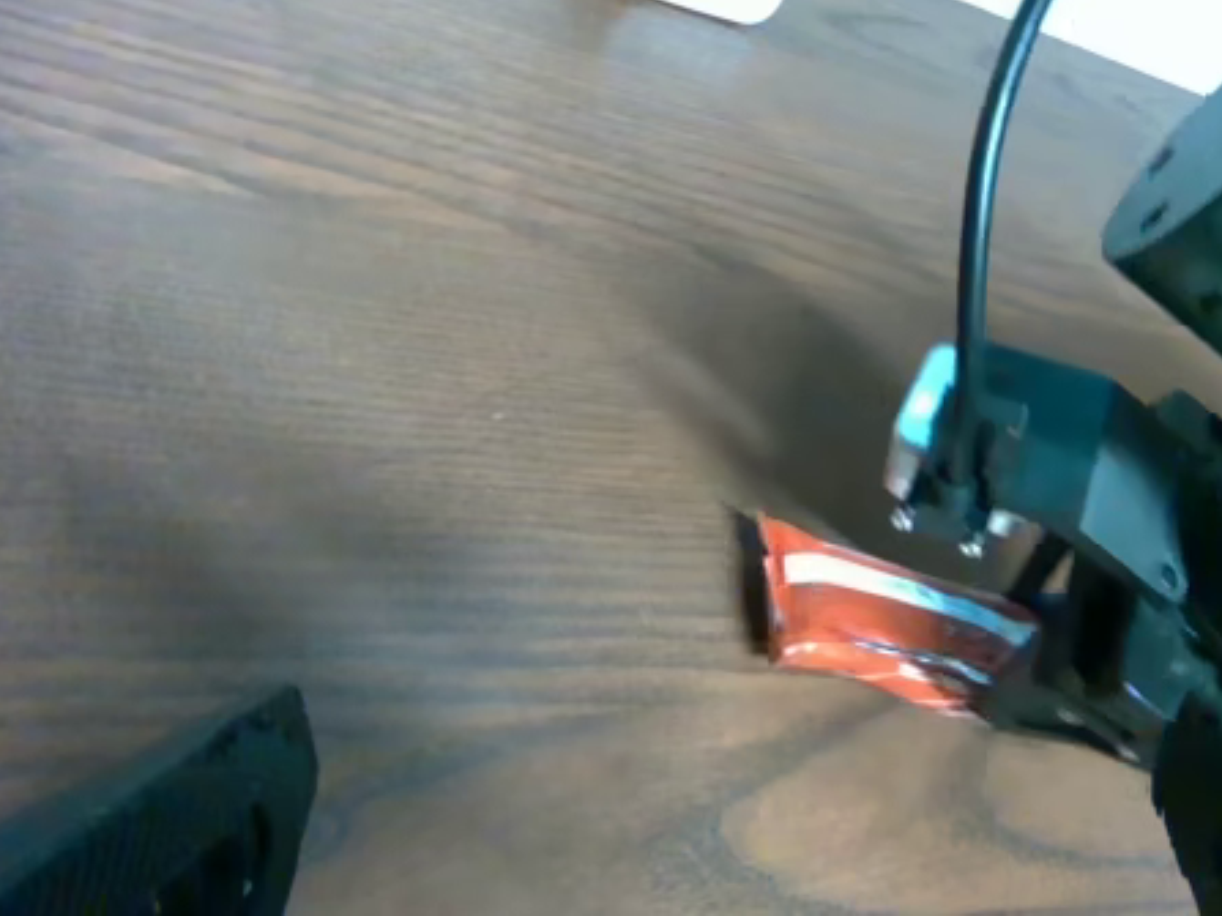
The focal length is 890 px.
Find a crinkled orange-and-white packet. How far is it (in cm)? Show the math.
Position in the image: (873, 624)
Edges: (864, 678), (901, 569)
Size in pixels = sqrt((901 - 864)**2 + (678 - 569)**2) = 115 px
Actual size ~ 3.9 cm
Depth = focal length * actual size / size in pixels = 890 * 3.9 / 115 = 30.2 cm
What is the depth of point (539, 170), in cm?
35.8
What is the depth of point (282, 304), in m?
0.271
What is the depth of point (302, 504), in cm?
24.0
